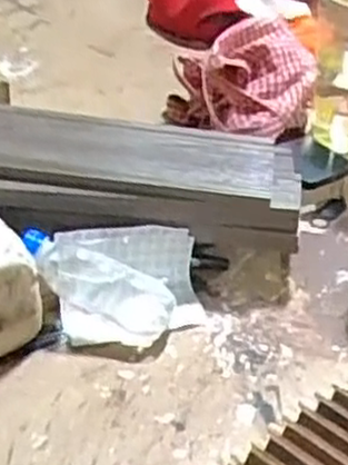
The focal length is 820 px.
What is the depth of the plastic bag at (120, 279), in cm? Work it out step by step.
Edges: (37, 268), (190, 268)
True size ≈ 14.0 cm
Size in the image = 190 - 37 = 153 px
Depth = focal length · true size / size in the image = 820 · 14.0 / 153 = 75.0 cm
